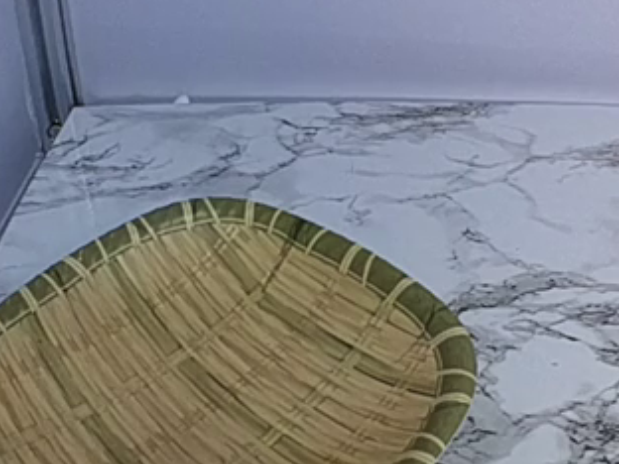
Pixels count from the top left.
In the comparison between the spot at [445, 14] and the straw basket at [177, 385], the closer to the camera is the straw basket at [177, 385].
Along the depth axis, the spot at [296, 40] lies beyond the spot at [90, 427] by 23.0 centimeters.
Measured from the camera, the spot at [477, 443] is 23.9 centimeters away.
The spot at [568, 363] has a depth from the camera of 26.7 centimeters.
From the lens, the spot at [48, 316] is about 25.5 centimeters away.
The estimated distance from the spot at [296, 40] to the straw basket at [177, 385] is 28.9 centimeters.
